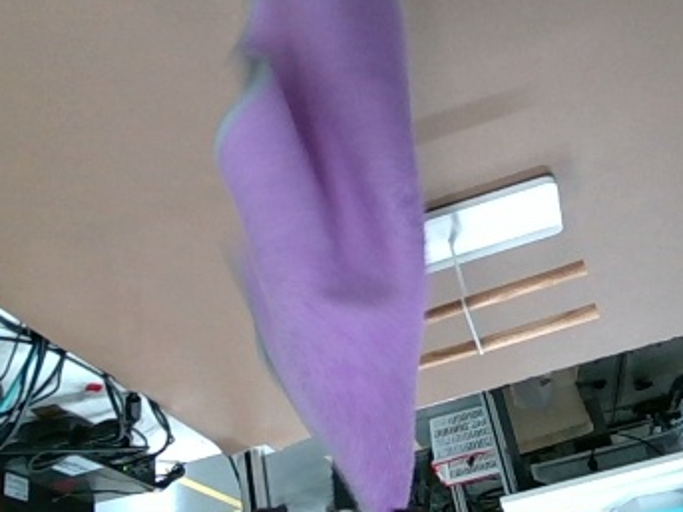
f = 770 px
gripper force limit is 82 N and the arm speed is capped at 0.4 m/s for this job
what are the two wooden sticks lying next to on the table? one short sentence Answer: they're next to a white rectangular object.
Quick one: depth of pixel (586, 337) (mm)? A rough figure will do. Format: JSON Answer: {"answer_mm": 1073}
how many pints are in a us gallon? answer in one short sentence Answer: there are 8 pints in a us gallon.
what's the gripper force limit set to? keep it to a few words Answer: 82 N
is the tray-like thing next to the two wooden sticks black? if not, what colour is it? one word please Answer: white
Tell me the distance between the camera and the towel located at (337, 242). (Unit: mm) A rough figure will do. Format: JSON Answer: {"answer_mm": 293}
Distance, the towel located at (337, 242) to the spot located at (496, 218) (mm)? A rough figure will do. Format: JSON Answer: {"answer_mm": 494}
Measure the straight-line distance from pixel (263, 144) to pixel (297, 40). (Unit: mm) A rough figure will do. Format: JSON Answer: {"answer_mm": 78}
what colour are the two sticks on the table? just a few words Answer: light brown, like wood
